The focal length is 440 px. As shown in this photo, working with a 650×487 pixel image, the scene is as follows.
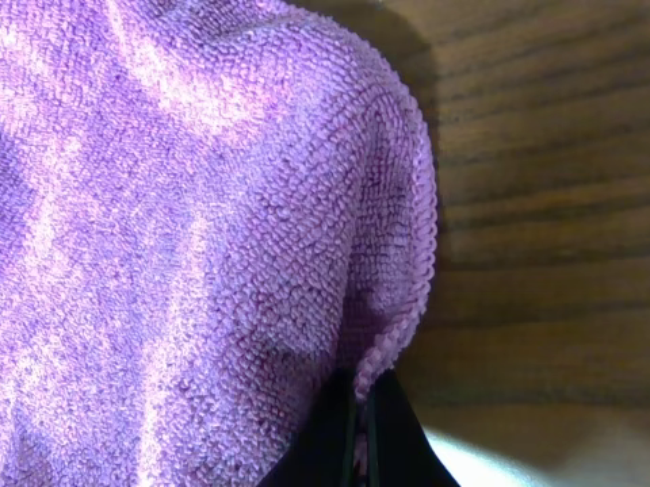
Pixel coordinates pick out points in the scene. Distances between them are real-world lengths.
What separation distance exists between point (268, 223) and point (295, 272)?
0.011 meters

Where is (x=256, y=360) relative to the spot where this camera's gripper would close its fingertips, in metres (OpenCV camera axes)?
(-0.021, -0.012, -0.009)

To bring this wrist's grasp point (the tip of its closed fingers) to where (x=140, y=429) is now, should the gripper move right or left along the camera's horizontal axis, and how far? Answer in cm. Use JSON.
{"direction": "left", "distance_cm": 5.3}

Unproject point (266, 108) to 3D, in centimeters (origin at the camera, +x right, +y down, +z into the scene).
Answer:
(-1.2, -2.9, 9.6)

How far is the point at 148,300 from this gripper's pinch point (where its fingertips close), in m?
0.062

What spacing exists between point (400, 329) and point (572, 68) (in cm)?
5.9

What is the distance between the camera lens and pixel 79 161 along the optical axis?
0.127m

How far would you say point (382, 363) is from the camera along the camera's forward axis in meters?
0.088

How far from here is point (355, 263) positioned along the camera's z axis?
9.5cm

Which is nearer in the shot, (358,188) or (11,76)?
(358,188)

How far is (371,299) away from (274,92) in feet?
0.160

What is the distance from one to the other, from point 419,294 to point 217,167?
0.055m

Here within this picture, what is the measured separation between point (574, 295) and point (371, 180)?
0.045 m

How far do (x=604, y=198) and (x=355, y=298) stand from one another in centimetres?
5.2

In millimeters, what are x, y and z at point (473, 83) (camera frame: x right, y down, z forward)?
(29, -31, 83)

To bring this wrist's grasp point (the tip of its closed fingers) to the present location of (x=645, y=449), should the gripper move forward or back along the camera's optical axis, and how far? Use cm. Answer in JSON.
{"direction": "back", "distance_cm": 1.8}

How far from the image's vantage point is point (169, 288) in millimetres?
115

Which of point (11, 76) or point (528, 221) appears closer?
point (528, 221)

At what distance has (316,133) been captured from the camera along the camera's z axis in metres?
0.087

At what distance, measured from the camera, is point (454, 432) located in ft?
0.302

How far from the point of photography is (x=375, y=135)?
0.089m

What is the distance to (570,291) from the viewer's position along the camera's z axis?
0.079 m

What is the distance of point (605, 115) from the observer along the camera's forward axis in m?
0.073

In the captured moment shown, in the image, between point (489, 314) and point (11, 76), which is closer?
point (489, 314)

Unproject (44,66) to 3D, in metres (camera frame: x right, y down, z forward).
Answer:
(-0.077, -0.048, 0.126)
